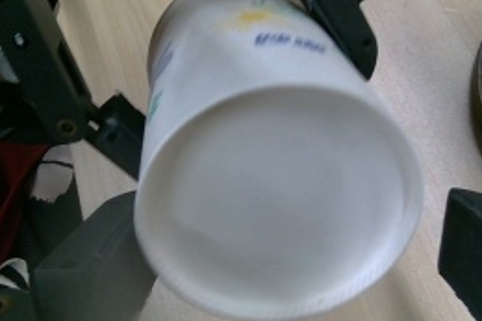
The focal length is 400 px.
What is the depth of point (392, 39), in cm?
17.5
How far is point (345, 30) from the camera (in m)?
0.108
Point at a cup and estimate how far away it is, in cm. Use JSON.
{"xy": [279, 203], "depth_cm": 8.2}
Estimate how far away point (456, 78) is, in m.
0.163
